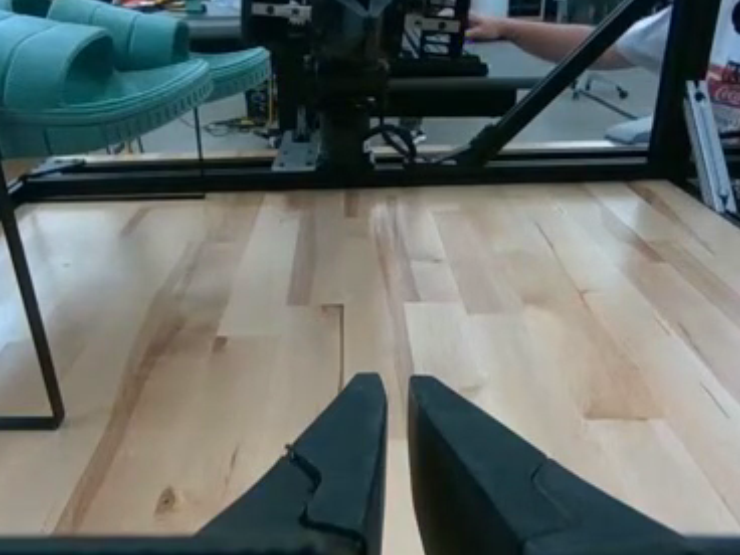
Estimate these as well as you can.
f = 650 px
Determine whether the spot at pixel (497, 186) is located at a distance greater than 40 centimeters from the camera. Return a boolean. True
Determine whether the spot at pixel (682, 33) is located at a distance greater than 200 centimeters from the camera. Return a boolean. False
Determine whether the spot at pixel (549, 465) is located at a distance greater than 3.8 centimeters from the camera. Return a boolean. True
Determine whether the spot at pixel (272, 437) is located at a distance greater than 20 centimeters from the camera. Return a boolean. True
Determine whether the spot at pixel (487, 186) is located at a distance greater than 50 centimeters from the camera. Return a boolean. True
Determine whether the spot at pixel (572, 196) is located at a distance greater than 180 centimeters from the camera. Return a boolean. False
